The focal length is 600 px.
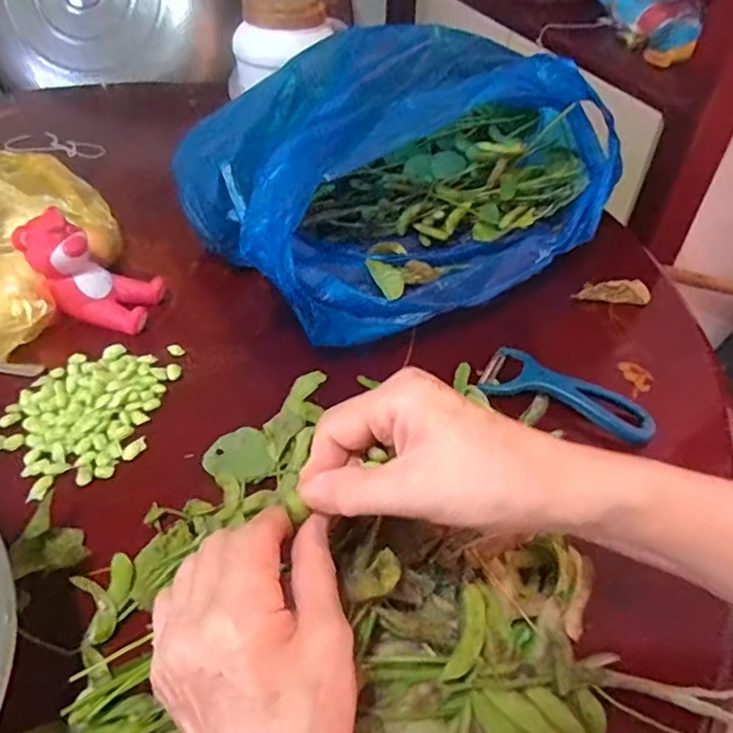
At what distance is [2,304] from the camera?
1.687 feet

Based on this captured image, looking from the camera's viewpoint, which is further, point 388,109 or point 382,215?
point 382,215

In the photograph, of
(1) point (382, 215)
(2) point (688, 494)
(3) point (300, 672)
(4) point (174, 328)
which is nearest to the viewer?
(3) point (300, 672)

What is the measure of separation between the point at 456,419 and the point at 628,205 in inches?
42.17

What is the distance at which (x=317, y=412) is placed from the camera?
1.620 feet

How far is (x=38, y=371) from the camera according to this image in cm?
52.6

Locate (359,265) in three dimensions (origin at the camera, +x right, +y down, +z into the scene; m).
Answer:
(-0.007, -0.102, 0.608)

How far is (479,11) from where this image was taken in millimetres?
1452

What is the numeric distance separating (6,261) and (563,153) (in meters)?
0.576

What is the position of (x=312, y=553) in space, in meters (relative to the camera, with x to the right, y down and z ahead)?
(-0.025, 0.087, 0.281)

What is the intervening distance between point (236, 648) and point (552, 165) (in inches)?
24.78

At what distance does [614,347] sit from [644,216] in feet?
2.207

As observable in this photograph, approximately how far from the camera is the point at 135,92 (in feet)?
3.604

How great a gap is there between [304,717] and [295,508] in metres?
0.093

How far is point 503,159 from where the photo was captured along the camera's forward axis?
0.650 metres

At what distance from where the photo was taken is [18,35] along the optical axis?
1.237 metres

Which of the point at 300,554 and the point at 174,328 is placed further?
the point at 174,328

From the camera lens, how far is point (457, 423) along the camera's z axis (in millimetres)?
265

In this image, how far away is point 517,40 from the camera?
134.8 cm

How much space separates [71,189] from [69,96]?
529 millimetres

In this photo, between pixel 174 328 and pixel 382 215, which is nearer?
pixel 174 328

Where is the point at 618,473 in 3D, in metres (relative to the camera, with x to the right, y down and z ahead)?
(0.113, 0.048, 0.271)

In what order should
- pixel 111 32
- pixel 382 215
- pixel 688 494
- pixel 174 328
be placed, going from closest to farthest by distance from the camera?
pixel 688 494
pixel 174 328
pixel 382 215
pixel 111 32
